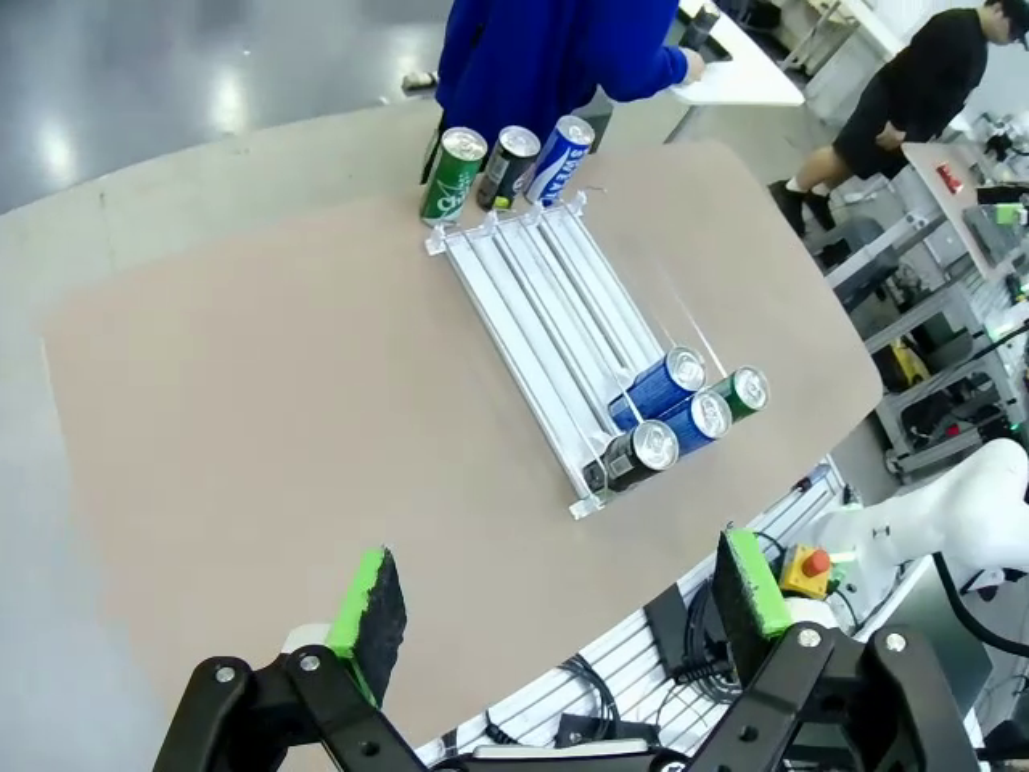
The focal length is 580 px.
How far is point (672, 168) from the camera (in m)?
0.94
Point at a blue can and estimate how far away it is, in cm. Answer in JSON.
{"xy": [698, 422], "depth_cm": 56.7}
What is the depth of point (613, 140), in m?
2.35
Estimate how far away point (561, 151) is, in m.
0.71
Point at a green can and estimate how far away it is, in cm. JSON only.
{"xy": [745, 390], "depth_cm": 60.5}
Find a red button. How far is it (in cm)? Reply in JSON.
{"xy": [815, 563], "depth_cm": 79.2}
